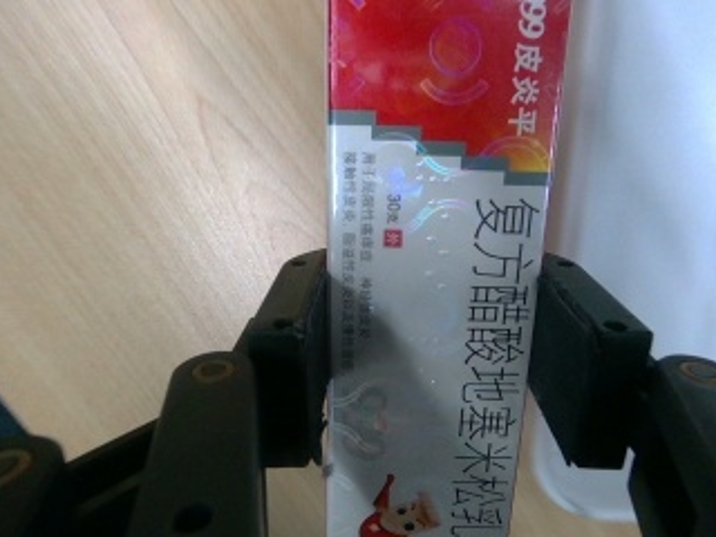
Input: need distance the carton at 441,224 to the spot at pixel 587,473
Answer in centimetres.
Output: 15.2 centimetres.
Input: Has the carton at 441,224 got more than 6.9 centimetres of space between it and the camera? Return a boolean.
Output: True
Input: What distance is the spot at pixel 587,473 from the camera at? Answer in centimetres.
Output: 18.7 centimetres.
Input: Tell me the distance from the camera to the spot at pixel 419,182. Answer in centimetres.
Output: 8.6 centimetres.
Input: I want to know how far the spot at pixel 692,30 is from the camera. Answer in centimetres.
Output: 15.2 centimetres.
